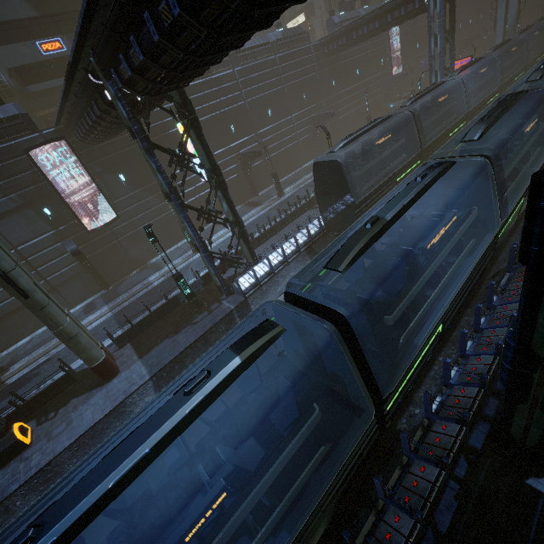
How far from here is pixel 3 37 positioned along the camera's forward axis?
77.4 feet

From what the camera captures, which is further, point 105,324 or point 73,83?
point 105,324

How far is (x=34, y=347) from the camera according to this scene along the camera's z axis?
762 inches

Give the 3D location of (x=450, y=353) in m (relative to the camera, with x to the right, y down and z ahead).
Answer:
(6.27, 2.86, 9.58)

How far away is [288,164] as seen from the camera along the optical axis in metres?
34.2

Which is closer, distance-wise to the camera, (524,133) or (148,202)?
(524,133)

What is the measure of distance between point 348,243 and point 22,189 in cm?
2388

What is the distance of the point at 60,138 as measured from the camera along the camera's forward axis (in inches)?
763

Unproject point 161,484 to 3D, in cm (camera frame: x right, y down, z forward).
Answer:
(-220, 420, 538)

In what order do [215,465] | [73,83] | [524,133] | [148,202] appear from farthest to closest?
1. [148,202]
2. [73,83]
3. [524,133]
4. [215,465]

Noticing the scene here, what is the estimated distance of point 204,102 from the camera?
2583 centimetres

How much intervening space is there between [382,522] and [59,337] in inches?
525

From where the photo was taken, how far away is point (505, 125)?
14211 millimetres

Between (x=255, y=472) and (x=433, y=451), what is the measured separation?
4.51m

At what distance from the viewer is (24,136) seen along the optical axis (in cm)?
1895

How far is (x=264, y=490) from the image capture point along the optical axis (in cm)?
461

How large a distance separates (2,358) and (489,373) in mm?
28409

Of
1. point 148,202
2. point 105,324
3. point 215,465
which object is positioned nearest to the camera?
point 215,465

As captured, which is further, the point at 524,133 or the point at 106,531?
the point at 524,133

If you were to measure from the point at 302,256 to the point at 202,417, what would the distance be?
13.2 meters

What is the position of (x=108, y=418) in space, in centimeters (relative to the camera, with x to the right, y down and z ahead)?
(-714, 640, 1187)

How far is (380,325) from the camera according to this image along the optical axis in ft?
29.7

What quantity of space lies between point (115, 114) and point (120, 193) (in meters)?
11.6
